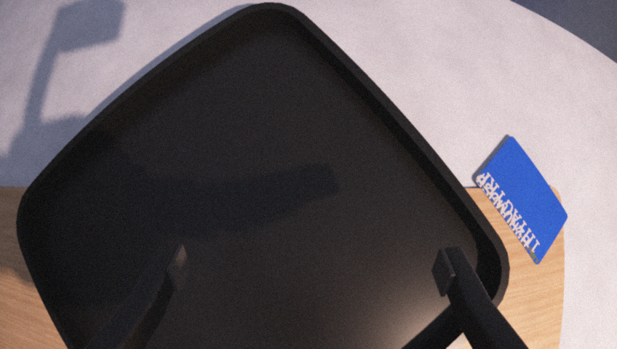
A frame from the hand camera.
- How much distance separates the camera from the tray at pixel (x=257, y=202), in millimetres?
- I'd estimate 180 mm.
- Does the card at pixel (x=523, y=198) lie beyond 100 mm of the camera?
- yes
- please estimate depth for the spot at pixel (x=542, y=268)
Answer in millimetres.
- The spot at pixel (x=542, y=268) sits about 174 mm away.
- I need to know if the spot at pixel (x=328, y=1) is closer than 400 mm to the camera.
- yes
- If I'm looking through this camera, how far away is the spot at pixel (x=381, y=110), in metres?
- Around 0.18 m.
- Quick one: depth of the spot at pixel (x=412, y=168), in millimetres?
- The spot at pixel (x=412, y=168) sits about 186 mm away.
